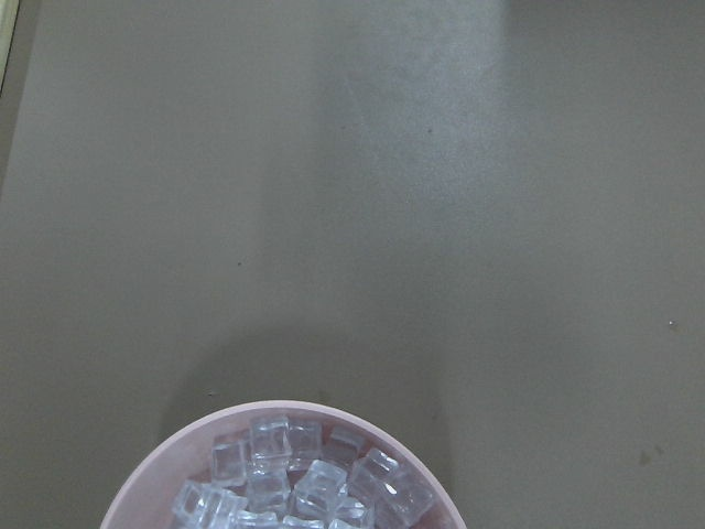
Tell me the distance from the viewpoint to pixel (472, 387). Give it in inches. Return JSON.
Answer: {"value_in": 13.5}
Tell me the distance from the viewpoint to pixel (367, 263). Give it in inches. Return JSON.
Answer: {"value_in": 14.6}
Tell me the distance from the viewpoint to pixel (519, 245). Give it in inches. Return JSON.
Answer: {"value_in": 14.2}
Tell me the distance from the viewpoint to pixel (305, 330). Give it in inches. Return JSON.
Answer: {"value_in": 14.4}
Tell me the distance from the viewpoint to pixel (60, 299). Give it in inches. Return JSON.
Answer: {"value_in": 15.5}
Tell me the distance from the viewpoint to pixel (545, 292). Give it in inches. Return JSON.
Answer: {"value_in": 13.8}
